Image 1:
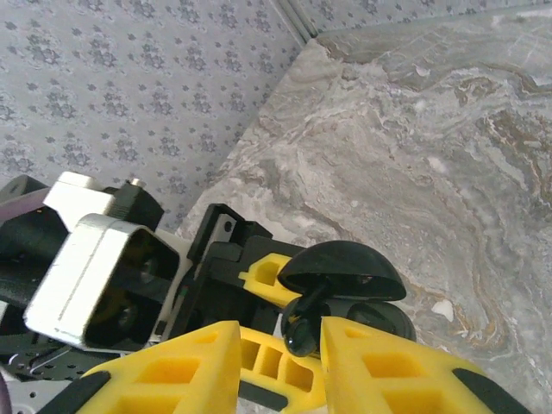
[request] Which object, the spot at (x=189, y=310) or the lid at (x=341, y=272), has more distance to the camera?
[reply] spot at (x=189, y=310)
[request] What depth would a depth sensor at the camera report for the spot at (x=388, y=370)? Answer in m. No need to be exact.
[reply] 0.07
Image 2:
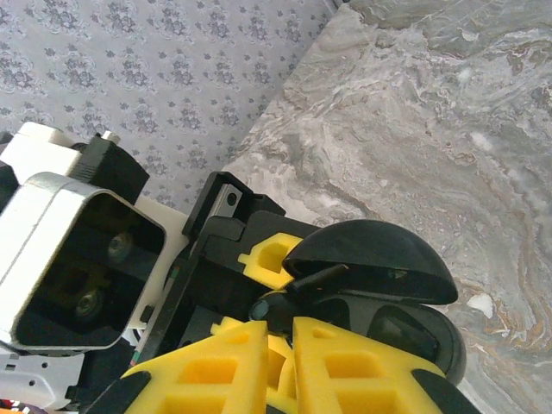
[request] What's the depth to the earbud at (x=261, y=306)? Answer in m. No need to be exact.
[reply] 0.10
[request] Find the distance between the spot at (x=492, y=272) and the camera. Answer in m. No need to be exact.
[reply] 0.30
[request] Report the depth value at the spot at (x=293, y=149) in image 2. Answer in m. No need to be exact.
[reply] 0.58
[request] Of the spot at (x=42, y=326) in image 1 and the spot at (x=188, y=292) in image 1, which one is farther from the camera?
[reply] spot at (x=188, y=292) in image 1
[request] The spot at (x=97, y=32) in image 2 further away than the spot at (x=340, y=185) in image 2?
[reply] Yep
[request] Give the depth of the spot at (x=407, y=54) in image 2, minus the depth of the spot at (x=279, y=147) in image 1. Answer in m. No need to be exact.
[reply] -0.13
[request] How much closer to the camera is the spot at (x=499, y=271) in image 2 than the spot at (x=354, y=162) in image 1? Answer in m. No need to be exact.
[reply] 0.20
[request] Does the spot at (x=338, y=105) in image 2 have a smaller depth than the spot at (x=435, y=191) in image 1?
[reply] Nope
